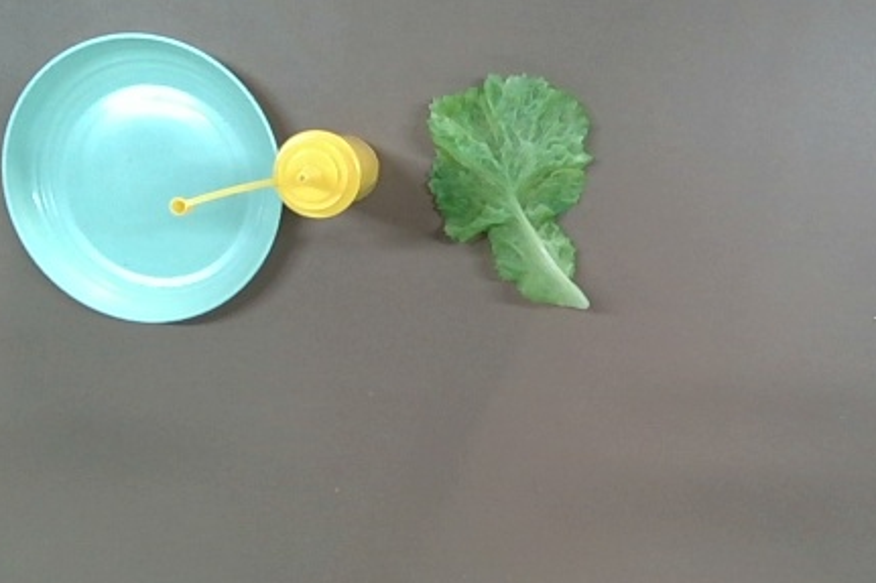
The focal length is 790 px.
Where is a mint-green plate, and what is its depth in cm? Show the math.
Pixel: (133, 120)
Endpoints: (130, 33), (150, 322)
Apparent size = √((150 − 130)² + (322 − 33)²) = 290 px
True size ≈ 20.1 cm
Depth = focal length × true size / apparent size = 790 × 20.1 / 290 = 54.8 cm
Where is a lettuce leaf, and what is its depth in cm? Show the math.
Pixel: (509, 171)
Endpoints: (510, 76), (510, 281)
Apparent size = 281 − 76 = 205 px
True size ≈ 14.2 cm
Depth = focal length × true size / apparent size = 790 × 14.2 / 205 = 54.7 cm
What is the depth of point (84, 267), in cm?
57.1
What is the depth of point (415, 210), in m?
0.570
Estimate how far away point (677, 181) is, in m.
0.561
